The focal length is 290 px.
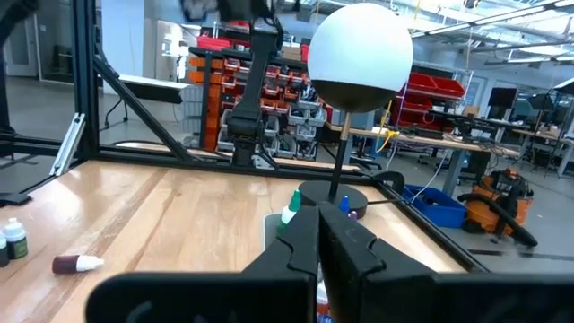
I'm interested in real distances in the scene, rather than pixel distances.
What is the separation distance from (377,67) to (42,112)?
427.7cm

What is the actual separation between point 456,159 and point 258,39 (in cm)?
275.5

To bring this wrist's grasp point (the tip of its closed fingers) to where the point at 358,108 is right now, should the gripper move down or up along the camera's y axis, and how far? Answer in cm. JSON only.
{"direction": "up", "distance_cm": 12.1}

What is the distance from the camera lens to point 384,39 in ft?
1.59

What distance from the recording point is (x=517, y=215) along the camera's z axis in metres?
2.47

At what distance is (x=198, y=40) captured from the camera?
96.25 inches

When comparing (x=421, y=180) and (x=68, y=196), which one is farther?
(x=421, y=180)

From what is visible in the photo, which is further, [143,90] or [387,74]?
[143,90]

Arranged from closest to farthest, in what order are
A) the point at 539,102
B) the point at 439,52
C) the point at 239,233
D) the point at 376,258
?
the point at 376,258
the point at 239,233
the point at 539,102
the point at 439,52

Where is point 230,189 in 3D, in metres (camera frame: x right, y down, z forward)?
(-0.127, 0.060, 0.634)

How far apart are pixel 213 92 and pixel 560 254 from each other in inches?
127.11

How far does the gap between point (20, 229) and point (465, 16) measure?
18.762 ft

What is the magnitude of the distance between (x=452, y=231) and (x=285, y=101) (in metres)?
1.85

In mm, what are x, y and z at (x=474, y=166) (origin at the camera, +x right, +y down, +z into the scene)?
(2374, 53, 3658)

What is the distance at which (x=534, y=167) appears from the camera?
16.762 ft

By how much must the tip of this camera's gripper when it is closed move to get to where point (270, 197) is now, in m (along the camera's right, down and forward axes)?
(-0.049, 0.058, 0.516)

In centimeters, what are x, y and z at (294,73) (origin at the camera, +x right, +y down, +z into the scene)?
(5.0, -68.9, 224.1)

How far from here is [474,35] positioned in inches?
185.05

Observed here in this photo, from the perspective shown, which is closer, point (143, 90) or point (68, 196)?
point (68, 196)

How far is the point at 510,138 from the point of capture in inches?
179.68

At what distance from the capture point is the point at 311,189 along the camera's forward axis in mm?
634

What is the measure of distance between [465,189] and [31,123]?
4.81m

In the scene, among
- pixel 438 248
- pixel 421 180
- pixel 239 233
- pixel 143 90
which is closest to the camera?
pixel 239 233

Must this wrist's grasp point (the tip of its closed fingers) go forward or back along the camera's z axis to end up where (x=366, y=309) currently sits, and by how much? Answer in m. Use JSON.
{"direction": "back", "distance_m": 0.051}

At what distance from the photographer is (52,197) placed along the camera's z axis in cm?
48.8

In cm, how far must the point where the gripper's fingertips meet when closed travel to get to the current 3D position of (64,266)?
35.5

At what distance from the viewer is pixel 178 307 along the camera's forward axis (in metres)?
0.04
